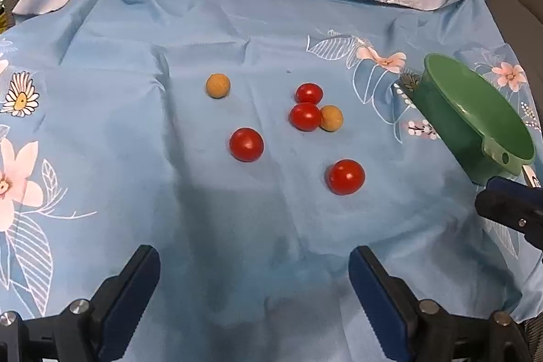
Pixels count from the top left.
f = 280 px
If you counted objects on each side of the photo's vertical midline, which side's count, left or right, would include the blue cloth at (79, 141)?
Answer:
left
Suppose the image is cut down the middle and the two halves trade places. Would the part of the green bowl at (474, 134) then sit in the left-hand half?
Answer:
yes
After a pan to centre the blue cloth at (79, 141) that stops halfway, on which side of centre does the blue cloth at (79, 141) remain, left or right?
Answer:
left
